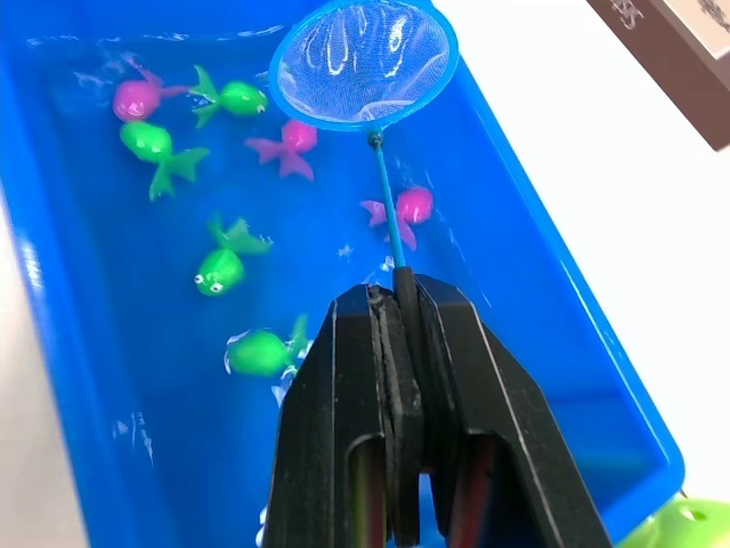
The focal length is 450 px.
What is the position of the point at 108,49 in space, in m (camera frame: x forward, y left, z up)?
(0.220, 0.128, 0.110)

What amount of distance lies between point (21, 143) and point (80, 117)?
0.076m

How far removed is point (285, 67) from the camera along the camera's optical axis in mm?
176

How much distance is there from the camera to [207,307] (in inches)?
7.50

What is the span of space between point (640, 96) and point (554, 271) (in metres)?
0.300

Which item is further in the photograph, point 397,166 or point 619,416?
point 397,166

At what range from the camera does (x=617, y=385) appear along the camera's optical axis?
0.176m

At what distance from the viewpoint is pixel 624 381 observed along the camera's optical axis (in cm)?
17.3

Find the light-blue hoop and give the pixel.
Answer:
(362, 59)

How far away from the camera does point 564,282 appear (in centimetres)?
18.8

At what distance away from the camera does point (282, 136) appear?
0.234m

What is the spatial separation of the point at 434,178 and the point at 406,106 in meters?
0.083

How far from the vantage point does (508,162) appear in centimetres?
20.2

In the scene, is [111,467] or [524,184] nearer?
[111,467]

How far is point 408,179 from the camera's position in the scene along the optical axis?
0.251 metres

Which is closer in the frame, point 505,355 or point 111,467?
point 505,355

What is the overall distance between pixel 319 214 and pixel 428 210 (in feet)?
0.194

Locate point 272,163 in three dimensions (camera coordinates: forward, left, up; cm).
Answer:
(22.9, 4.8, 5.4)
